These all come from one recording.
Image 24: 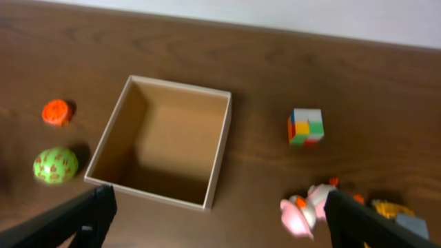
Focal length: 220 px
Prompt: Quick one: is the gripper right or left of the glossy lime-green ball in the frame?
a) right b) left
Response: a

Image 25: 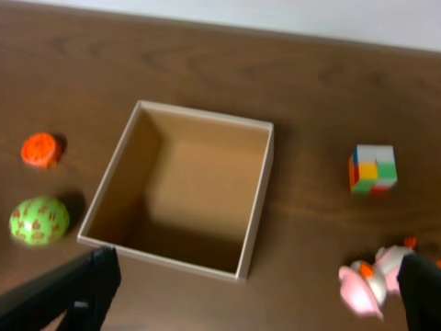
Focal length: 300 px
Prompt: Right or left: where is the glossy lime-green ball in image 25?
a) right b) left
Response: b

